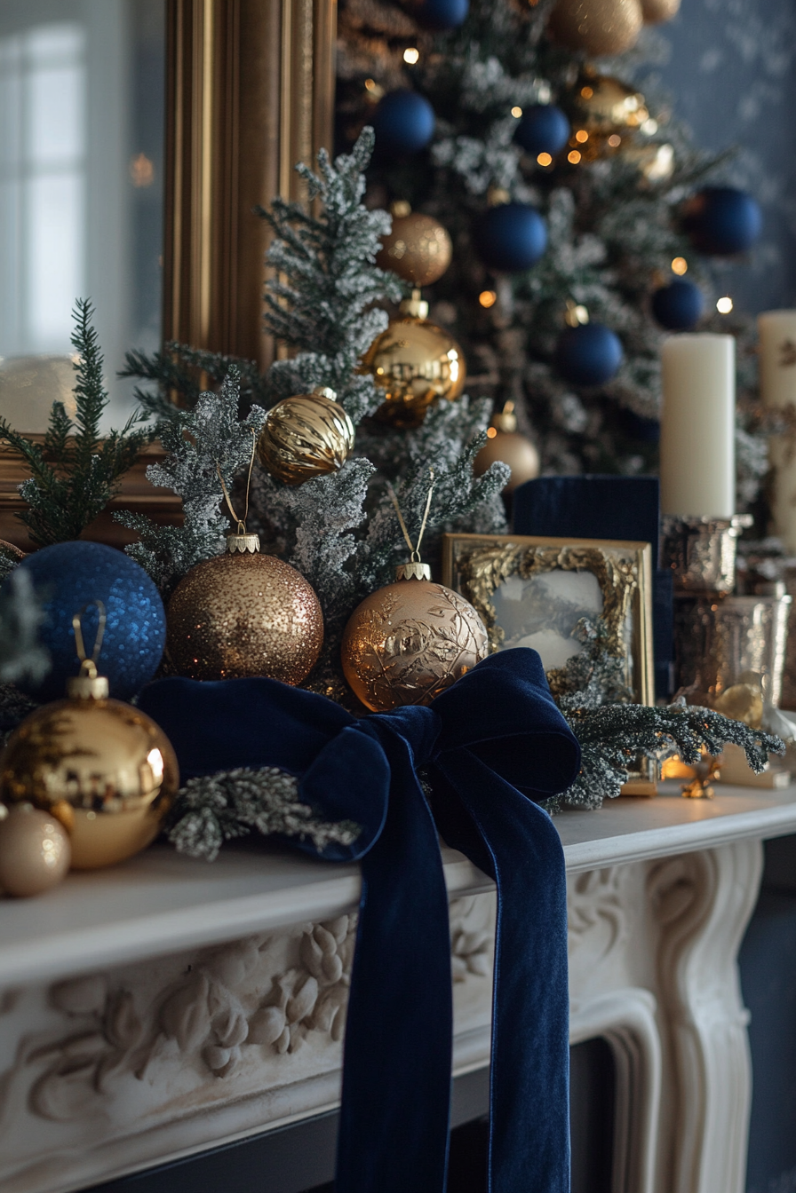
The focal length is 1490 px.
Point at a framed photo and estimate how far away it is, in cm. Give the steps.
Pixel: (560, 602)
Edge pixels: (445, 534), (653, 671)
Size in pixels = √((653 - 445)² + (671 - 534)²) = 249 px
True size ≈ 14.3 cm
Distance from the camera = focal length × true size / size in pixels = 1490 × 14.3 / 249 = 85.6 cm
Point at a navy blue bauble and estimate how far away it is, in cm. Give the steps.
Pixel: (122, 607)
Edge pixels: (61, 543), (134, 694)
Size in pixels = √((134 - 61)² + (694 - 543)²) = 168 px
True size ≈ 7.7 cm
Distance from the camera = focal length × true size / size in pixels = 1490 × 7.7 / 168 = 68.3 cm
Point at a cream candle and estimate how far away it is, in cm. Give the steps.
Pixel: (698, 426)
Edge pixels: (698, 517), (701, 333)
Size in pixels = √((701 - 698)² + (517 - 333)²) = 184 px
True size ≈ 12.3 cm
Distance from the camera = focal length × true size / size in pixels = 1490 × 12.3 / 184 = 99.6 cm
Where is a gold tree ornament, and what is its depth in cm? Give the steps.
Pixel: (245, 613)
Edge pixels: (218, 470), (283, 683)
Size in pixels = √((283 - 218)² + (683 - 470)²) = 223 px
True size ≈ 11.3 cm
Distance from the camera = focal length × true size / size in pixels = 1490 × 11.3 / 223 = 75.5 cm
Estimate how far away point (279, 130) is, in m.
0.981
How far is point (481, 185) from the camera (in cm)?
108.7
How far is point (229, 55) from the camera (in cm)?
96.9
